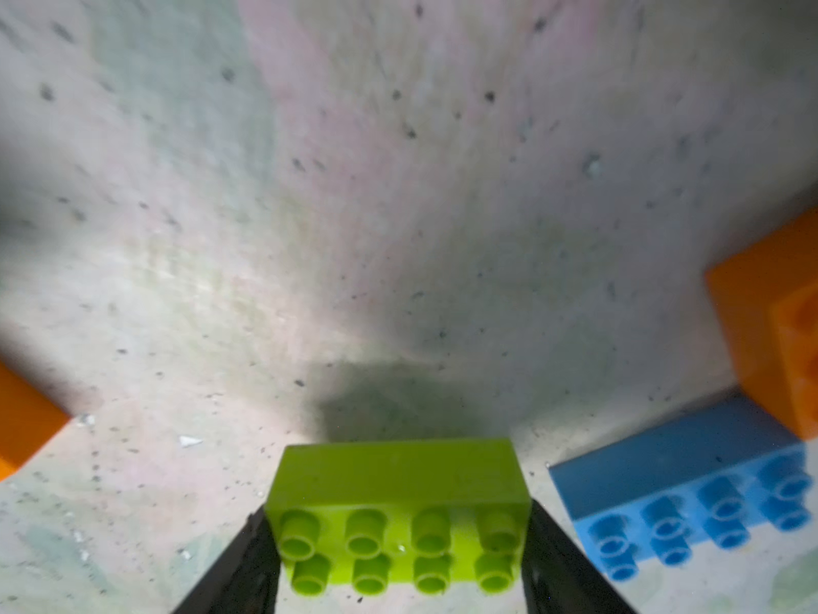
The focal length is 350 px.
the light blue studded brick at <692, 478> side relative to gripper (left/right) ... right
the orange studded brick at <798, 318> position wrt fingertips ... right 87 mm, up 55 mm, forward 4 mm
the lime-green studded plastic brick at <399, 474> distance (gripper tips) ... 19 mm
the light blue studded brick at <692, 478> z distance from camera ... 99 mm
